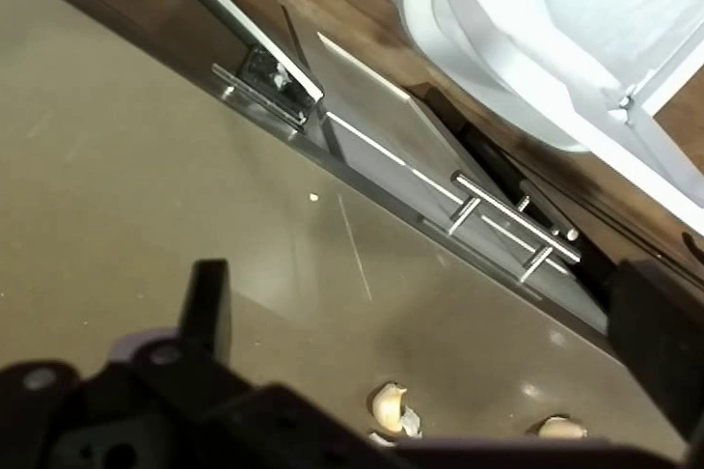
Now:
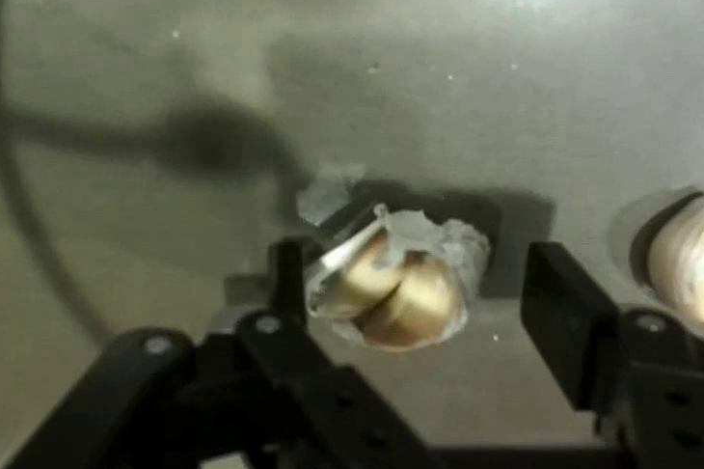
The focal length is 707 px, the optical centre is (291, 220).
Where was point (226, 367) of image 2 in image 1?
on the gripper
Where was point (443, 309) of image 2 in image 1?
hidden
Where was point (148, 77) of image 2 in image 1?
hidden
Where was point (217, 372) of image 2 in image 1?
on the gripper
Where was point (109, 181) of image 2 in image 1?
hidden
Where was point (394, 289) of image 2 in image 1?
hidden
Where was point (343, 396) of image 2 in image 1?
on the gripper
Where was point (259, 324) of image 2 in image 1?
on the gripper
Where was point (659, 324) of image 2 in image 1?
on the gripper
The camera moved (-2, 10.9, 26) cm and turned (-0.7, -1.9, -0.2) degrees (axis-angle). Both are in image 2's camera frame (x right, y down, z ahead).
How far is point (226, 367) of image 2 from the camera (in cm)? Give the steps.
Match in image 1: it moves with the camera, so can't triangulate
Depth by eye: about 12.1 cm
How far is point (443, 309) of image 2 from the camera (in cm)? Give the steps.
Match in image 1: hidden, so can't triangulate
Depth by eye: about 16.9 cm
